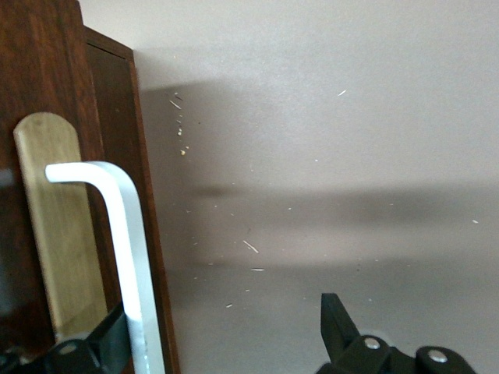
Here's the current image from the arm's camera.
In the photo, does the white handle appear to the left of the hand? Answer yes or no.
yes
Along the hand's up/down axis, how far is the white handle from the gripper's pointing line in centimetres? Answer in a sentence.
The up/down move of the end effector in its own frame that lines it up with the white handle is 7.0 cm up.
